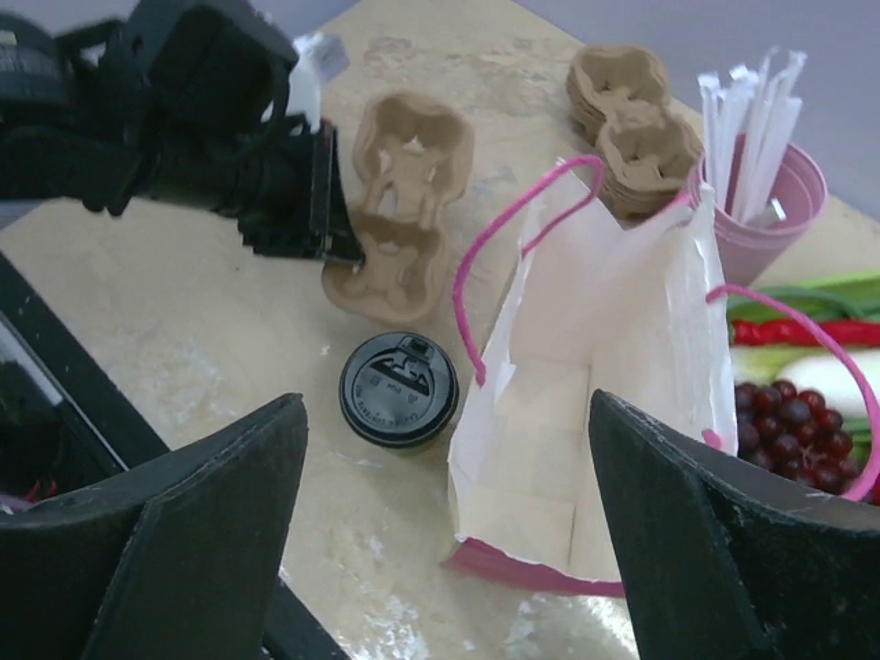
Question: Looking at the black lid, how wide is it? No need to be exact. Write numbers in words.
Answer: eighty-seven millimetres

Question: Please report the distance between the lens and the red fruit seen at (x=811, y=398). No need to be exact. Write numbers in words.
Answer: four hundred thirteen millimetres

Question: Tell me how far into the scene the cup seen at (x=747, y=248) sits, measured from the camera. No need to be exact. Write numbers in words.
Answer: four hundred thirty-six millimetres

